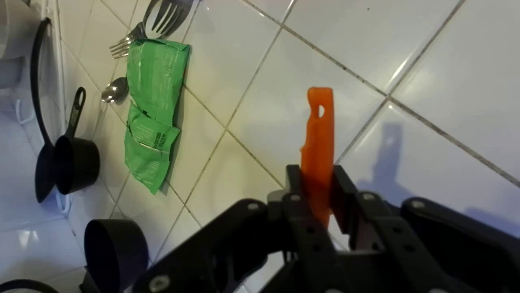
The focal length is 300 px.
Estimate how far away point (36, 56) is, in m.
0.544
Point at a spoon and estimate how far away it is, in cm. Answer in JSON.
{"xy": [114, 92], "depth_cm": 40.3}
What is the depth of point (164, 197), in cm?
37.8
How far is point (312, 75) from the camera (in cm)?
24.6
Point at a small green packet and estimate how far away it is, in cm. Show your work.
Location: (157, 56)
Opposite edges: (145, 112), (161, 40)
Span in pixels = sqrt((161 - 145)^2 + (112 - 40)^2) = 74 px
Physical span ≈ 8.7 cm
Depth = focal length * physical span / span in pixels = 300 * 8.7 / 74 = 35.3 cm
